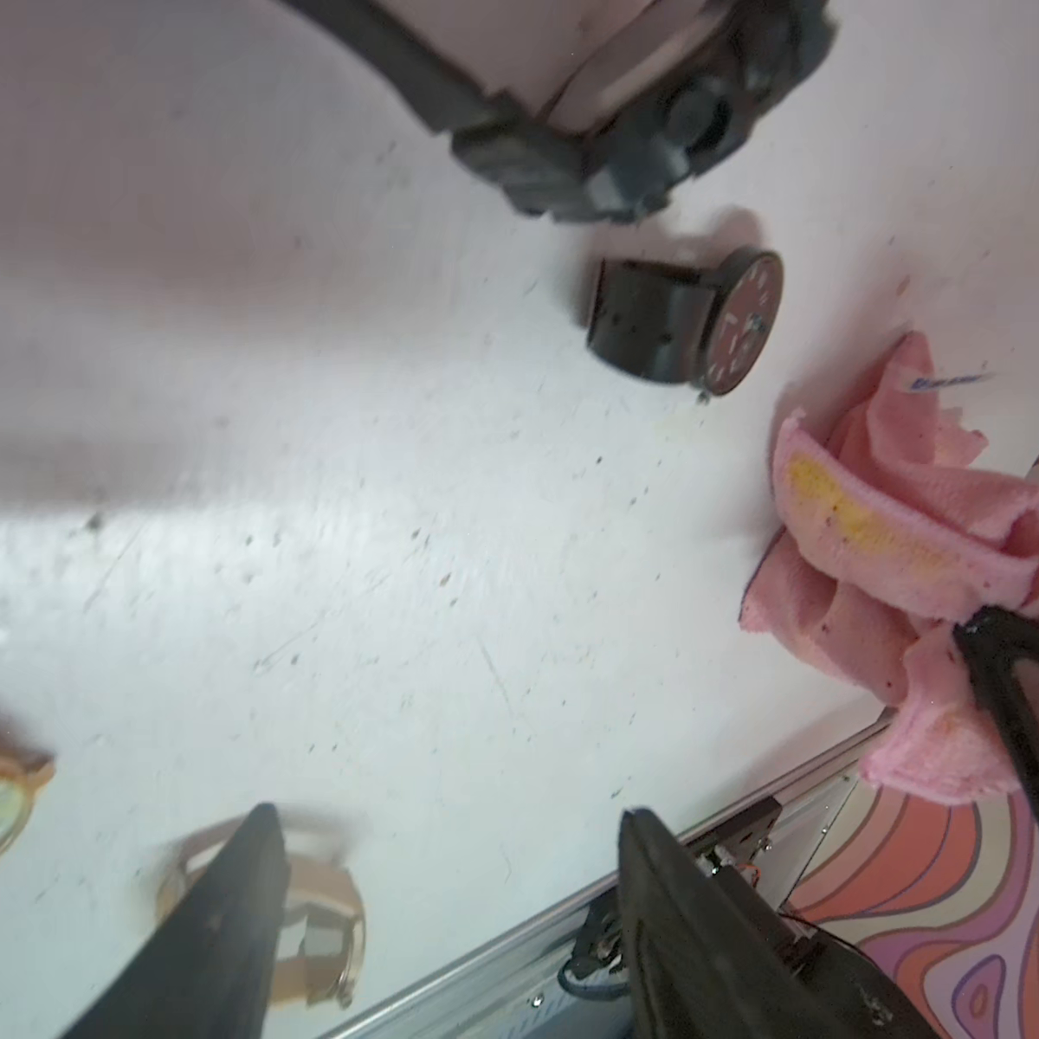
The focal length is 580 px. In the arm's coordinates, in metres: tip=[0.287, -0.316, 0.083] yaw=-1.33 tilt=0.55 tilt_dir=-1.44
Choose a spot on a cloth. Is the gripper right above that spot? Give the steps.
Cloth: at (913, 538)
Spot straight below the gripper: (300, 595)
Gap right in the picture ≈ 0.189 m
Gap up in the picture ≈ -0.014 m (measured parallel to the ground, though from here the point appears above the landing spot)
Picture right, in the arm's axes = (cos(yaw), sin(yaw)) = (cos(-1.33), sin(-1.33)) = (0.238, -0.971)
Picture up, in the arm's axes = (-sin(yaw), cos(yaw)) = (0.971, 0.238)
Move = gap right * picture right + gap up * picture up = 0.189 * (0.238, -0.971) + (-0.014) * (0.971, 0.238) = (0.031, -0.187) m
New position = tip + move = (0.287, -0.316) + (0.031, -0.187) = (0.318, -0.503) m
Distance to move = sqrt(0.031^2 + (-0.187)^2) = 0.190 m
Lined up (within 0.02 m)? 0.190 >= 0.02, so no
